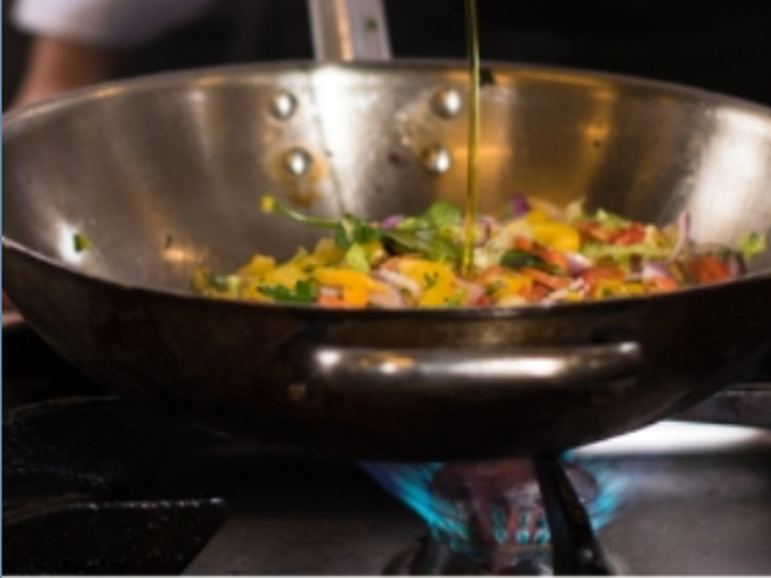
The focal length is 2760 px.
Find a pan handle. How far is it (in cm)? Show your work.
Pixel: (450, 371)
Endpoints: (278, 371), (641, 367)
Apparent span = sqrt((641 - 278)^2 + (371 - 367)^2) = 363 px
Physical span ≈ 10.8 cm
Distance = focal length * physical span / apparent span = 2760 * 10.8 / 363 = 82.1 cm
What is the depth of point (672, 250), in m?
1.033
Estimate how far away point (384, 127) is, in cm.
110.8
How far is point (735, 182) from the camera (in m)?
1.053
